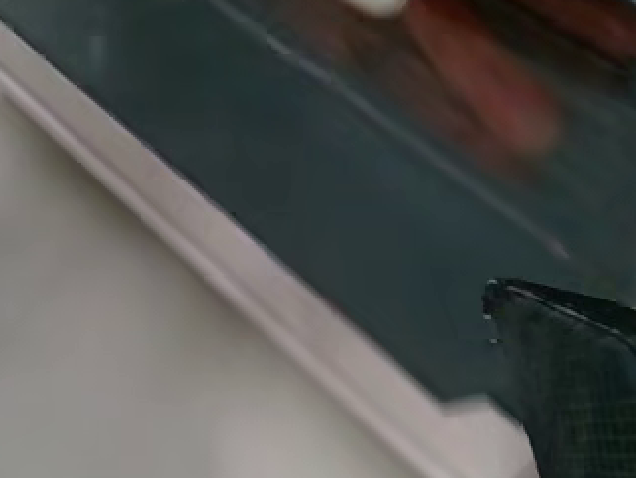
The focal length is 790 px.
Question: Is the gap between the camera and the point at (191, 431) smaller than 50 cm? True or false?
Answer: true

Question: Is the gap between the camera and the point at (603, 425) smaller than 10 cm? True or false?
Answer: true

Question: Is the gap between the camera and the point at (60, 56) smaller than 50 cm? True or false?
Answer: true

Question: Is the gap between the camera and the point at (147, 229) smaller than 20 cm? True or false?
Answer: false

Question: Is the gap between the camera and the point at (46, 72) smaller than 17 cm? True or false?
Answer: false

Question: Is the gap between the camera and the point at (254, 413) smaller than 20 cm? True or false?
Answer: false

